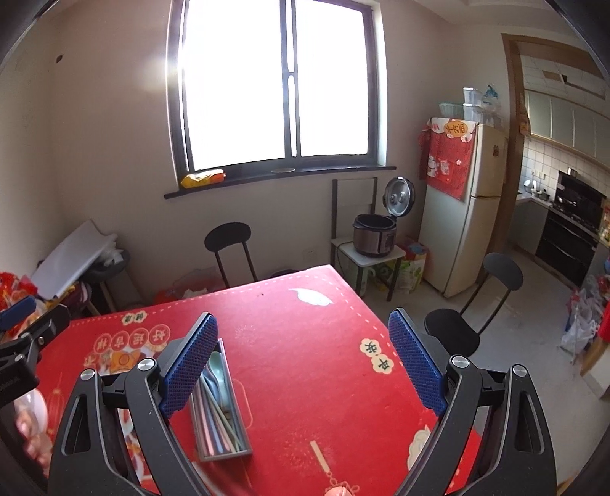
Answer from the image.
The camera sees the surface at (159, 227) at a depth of 119.4 centimetres.
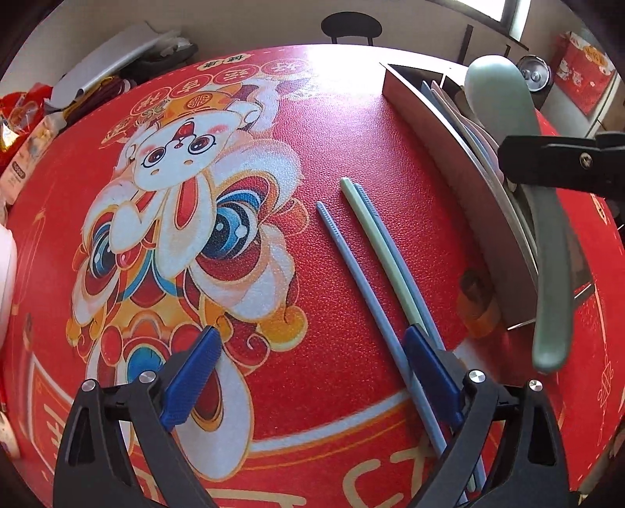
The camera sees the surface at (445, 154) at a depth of 15.0 centimetres.
